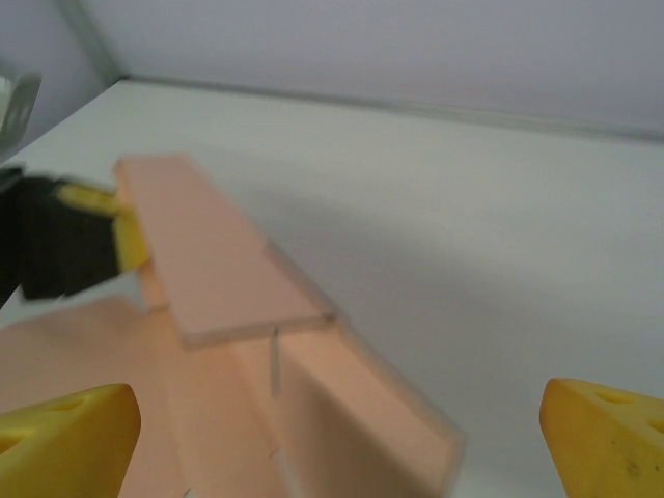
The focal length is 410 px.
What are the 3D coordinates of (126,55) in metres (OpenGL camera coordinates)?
(-0.373, 0.345, -0.719)

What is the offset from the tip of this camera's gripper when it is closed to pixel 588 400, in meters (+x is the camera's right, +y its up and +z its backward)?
(0.048, 0.006, 0.016)

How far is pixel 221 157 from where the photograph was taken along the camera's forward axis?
1.744ft

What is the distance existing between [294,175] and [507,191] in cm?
23.8

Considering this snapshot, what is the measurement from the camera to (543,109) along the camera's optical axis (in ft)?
1.467

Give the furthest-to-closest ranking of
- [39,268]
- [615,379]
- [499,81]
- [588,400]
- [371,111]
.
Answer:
[371,111], [499,81], [615,379], [39,268], [588,400]

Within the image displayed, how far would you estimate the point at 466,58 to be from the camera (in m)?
0.446

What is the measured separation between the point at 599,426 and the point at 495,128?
0.469 m

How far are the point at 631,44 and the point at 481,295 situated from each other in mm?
275

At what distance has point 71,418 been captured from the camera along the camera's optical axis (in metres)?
0.074

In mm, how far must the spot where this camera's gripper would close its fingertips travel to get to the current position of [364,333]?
245

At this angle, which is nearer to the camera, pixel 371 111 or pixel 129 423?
pixel 129 423

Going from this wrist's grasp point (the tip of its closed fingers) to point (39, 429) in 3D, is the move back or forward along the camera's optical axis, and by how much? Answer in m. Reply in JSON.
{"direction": "back", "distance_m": 0.023}

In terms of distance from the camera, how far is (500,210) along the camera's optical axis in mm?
401

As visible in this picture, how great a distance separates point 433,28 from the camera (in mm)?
440

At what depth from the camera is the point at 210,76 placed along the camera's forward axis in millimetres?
661

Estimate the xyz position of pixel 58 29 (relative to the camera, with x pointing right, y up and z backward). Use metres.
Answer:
(-0.457, 0.362, -0.665)

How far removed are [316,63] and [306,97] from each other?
0.056m

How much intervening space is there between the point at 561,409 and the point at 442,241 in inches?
12.08

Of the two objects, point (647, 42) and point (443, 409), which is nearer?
point (443, 409)

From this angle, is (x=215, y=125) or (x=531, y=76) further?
(x=215, y=125)

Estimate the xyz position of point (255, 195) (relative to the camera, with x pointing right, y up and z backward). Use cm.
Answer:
(-9.1, 6.1, -47.1)

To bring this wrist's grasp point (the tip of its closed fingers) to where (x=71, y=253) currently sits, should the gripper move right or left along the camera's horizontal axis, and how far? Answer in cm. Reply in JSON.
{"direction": "left", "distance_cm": 13.4}

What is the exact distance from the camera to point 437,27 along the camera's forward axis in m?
0.437

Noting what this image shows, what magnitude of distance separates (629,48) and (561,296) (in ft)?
0.806

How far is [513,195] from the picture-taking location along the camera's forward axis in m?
0.411

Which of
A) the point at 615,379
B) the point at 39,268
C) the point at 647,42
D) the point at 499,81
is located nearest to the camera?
the point at 39,268
